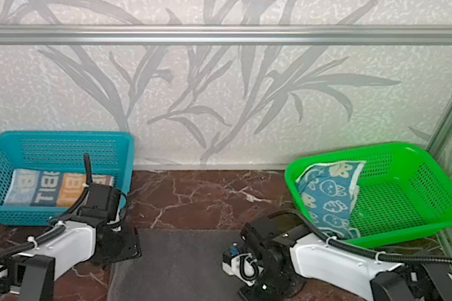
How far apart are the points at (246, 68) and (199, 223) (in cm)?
38.2
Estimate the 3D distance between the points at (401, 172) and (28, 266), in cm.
99.5
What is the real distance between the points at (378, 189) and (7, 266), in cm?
95.7
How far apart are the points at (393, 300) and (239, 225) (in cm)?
60.8
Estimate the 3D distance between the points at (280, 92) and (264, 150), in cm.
18.2
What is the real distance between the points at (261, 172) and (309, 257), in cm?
57.2
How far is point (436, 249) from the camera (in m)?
1.09
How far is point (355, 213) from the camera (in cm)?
113.6
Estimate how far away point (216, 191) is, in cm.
119.4
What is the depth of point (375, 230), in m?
1.11
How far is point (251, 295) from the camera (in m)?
0.87
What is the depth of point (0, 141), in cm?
117.5
